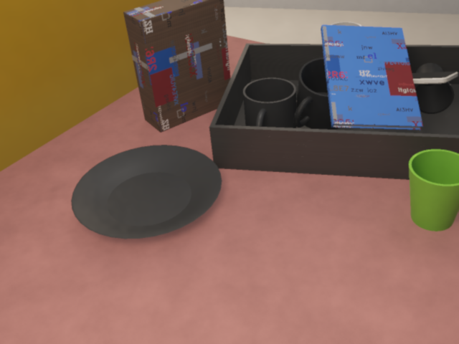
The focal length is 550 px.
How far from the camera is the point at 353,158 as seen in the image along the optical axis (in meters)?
0.78

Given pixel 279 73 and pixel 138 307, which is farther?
pixel 279 73

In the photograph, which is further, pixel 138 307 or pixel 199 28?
pixel 199 28

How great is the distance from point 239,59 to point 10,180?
0.44 meters

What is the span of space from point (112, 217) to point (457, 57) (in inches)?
25.78

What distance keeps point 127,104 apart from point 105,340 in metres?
0.54

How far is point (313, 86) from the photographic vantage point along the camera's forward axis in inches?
36.37

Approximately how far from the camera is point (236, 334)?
595mm

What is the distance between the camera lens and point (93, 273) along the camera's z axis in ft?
2.25

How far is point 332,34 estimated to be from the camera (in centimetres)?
87.5

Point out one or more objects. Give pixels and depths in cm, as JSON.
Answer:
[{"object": "mug", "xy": [270, 110], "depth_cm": 84.1}, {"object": "cup", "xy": [433, 93], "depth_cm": 94.8}]

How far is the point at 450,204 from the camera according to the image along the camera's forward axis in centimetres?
66.2

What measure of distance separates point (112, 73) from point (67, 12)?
0.575 ft

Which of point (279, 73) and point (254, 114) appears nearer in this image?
point (254, 114)

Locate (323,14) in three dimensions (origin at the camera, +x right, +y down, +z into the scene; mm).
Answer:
(537, -903, 3132)

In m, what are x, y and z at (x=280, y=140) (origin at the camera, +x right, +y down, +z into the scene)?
(0.073, -0.045, 0.790)

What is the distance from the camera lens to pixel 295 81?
1.05 m

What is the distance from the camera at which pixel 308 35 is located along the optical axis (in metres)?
2.91
